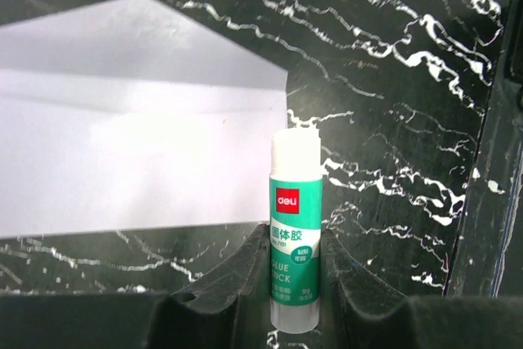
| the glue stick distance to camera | 11.7 centimeters |
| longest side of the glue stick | 7.9 centimeters |
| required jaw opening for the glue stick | 1.9 centimeters |
